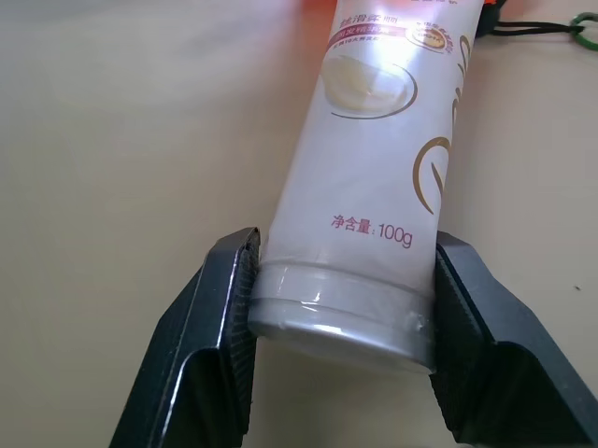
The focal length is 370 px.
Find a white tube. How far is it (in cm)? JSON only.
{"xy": [343, 291], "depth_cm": 7.0}
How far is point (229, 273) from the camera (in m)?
0.072
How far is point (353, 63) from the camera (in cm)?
10.1
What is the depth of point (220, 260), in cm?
7.6
